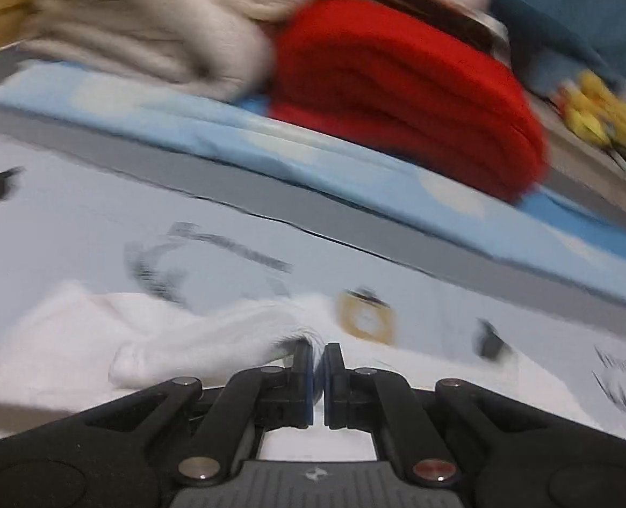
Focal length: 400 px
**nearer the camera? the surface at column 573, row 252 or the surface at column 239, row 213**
surface at column 239, row 213

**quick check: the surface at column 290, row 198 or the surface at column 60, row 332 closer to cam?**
surface at column 60, row 332

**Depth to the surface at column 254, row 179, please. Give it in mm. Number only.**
539

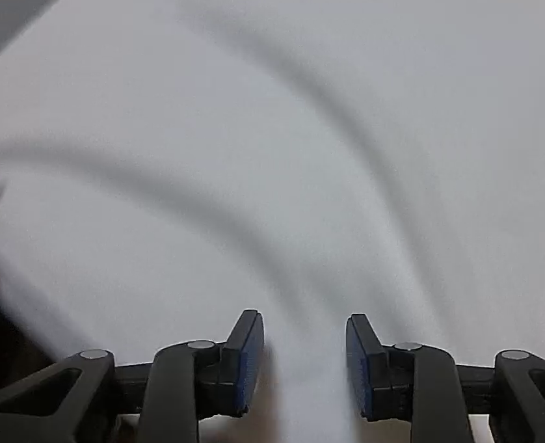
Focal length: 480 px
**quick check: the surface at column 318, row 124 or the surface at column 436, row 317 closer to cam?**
surface at column 436, row 317

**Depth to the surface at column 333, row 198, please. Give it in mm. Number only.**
219

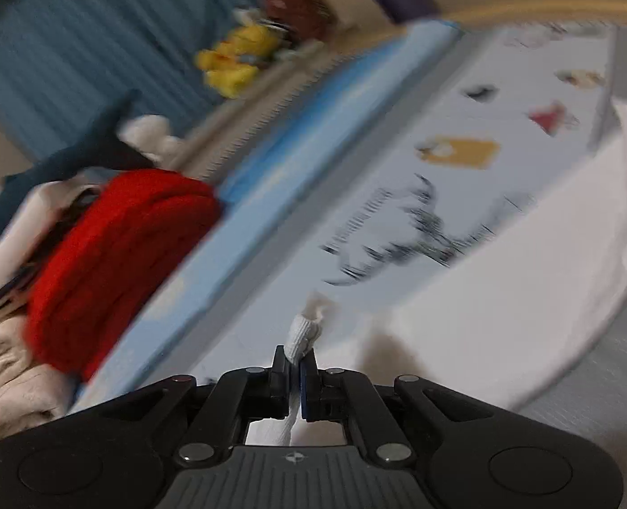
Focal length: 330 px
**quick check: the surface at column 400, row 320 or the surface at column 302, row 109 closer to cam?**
surface at column 400, row 320

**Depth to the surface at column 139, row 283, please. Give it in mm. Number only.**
662

